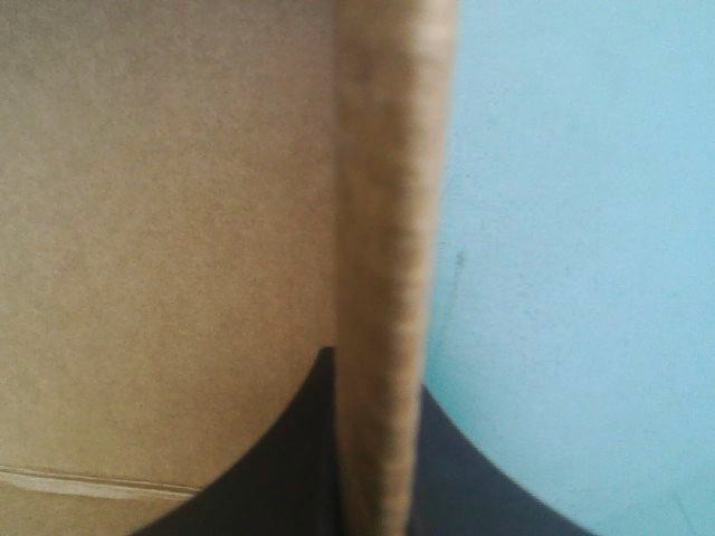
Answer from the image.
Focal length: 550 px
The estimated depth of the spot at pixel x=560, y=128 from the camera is 0.384 metres.
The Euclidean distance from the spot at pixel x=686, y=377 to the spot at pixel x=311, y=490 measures 0.345 metres.
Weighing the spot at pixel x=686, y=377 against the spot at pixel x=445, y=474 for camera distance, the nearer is the spot at pixel x=445, y=474.
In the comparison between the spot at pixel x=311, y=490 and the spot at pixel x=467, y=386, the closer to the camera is the spot at pixel x=311, y=490.
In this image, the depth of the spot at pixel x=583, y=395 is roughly 0.344 metres.
